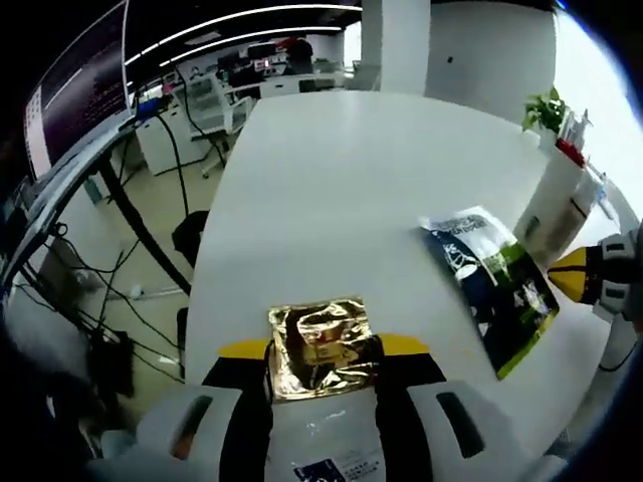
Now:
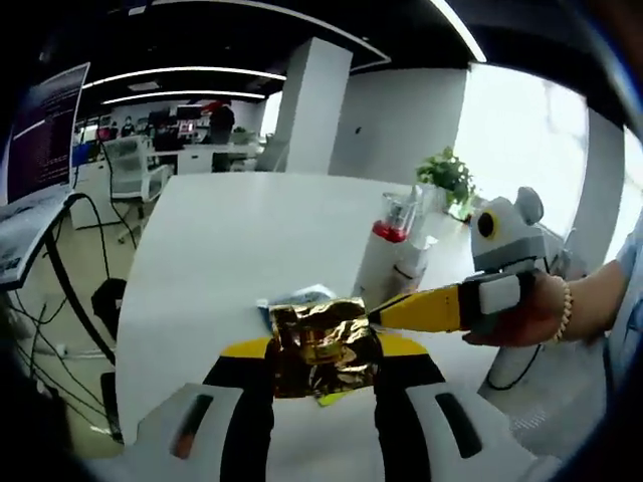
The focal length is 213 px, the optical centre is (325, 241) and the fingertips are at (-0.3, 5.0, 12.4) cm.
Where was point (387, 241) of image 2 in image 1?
[573, 163]
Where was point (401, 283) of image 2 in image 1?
[574, 221]
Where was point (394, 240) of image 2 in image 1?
[579, 163]
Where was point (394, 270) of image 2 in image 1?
[570, 203]
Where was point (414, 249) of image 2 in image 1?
[591, 181]
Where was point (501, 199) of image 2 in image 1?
out of view
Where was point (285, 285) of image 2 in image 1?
[426, 208]
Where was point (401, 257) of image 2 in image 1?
[577, 189]
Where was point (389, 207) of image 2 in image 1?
[570, 122]
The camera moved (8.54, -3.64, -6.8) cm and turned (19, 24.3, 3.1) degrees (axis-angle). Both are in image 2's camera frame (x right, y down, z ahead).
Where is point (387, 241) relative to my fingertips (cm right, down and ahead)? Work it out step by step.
Match in image 1: (573, 163)
Lens distortion: too large to triangulate
Estimated depth ≈ 23.5 cm
Right of the camera ≈ 7.1 cm
Down from the camera ≈ 0.0 cm
Offset = (right, down, depth) - fingertips = (7.1, 0.0, 23.5) - (-0.3, 5.0, 12.4) = (7.4, -5.0, 11.1) cm
Is that point where the fingertips would close? no
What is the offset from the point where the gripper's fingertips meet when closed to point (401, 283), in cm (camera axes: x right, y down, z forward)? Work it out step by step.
Match in image 1: (574, 221)
Lens distortion: too large to triangulate
Estimated depth ≈ 24.8 cm
Right of the camera ≈ 9.4 cm
Down from the camera ≈ 5.3 cm
Offset = (right, down, depth) - fingertips = (9.4, 5.3, 24.8) - (-0.3, 5.0, 12.4) = (9.7, 0.3, 12.4) cm
Is that point where the fingertips would close? no
